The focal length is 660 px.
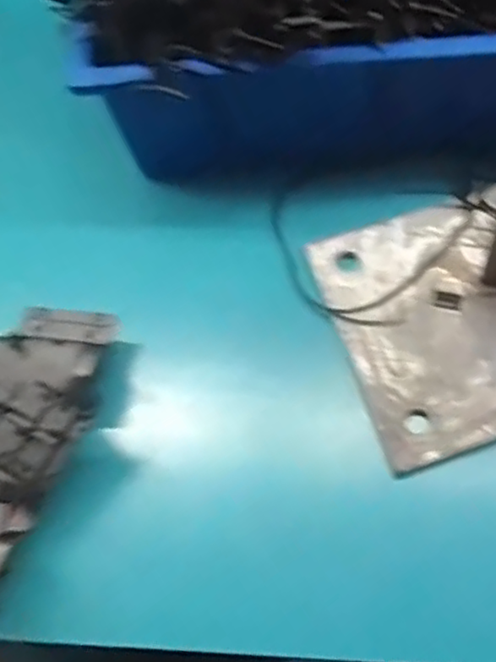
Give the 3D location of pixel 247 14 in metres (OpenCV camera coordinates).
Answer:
(0.003, -0.203, 0.429)

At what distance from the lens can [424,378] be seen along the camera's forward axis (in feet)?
1.430

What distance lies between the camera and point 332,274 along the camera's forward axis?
0.493 meters

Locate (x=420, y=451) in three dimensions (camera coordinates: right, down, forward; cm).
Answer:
(11.3, 7.8, 41.0)

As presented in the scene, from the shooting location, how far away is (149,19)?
0.454m

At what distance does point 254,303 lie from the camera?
564 millimetres

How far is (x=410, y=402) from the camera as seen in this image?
430 mm

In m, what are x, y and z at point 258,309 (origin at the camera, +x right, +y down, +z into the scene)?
(0.013, -0.018, 0.564)

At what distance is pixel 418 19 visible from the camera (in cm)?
47.3

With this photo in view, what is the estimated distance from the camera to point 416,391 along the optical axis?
0.432 m

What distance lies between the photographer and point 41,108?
63.8 cm

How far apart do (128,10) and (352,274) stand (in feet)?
0.763

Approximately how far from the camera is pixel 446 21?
46.6cm

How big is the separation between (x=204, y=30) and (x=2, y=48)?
311 mm
